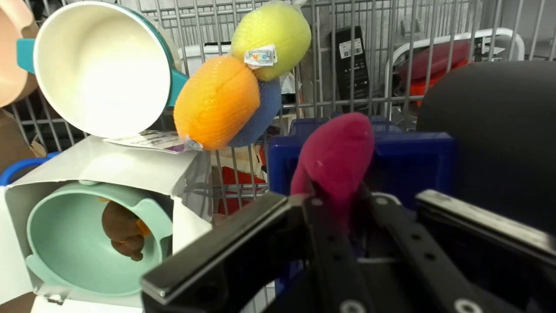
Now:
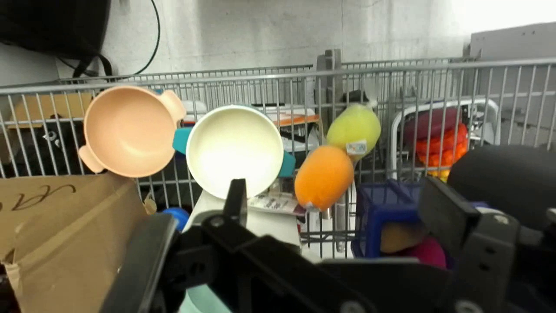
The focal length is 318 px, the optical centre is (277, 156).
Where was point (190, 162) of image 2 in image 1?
[47, 87]
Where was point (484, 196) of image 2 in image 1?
[454, 128]
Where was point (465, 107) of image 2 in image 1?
[479, 40]
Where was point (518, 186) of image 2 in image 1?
[501, 108]
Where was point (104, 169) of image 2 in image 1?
out of view
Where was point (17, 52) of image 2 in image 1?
out of view
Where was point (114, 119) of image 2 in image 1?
out of view
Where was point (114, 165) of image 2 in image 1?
out of view
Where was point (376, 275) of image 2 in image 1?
on the gripper
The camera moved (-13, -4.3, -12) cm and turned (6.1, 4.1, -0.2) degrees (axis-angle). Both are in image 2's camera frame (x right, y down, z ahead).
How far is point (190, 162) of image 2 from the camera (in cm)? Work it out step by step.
In image 1: (47, 87)
Lens distortion: small
Corrected for the turn = (47, 87) rotated by (-6.1, -4.1, 0.2) degrees = (15, 118)
Disparity in x = 15 - 190 = -175 px
Pixels from centre = 15 - 277 = -262 px
Depth = (focal length * move right - pixels from centre * move ahead) / disparity = (318 * (-13) - (-262) * (-12)) / (-175) = (-4134 - 3144) / (-175) = -7278 / (-175) = 41.6 cm
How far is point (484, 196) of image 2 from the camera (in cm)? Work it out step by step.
In image 1: (454, 128)
Lens distortion: small
Corrected for the turn = (454, 128) rotated by (-6.1, -4.1, 0.2) degrees = (425, 163)
Disparity in x = 425 - 484 = -59 px
Pixels from centre = 425 - 277 = 148 px
Depth = (focal length * move right - pixels from centre * move ahead) / disparity = (318 * (-13) - 148 * (-12)) / (-59) = (-4134 - (-1776)) / (-59) = -2358 / (-59) = 40.0 cm
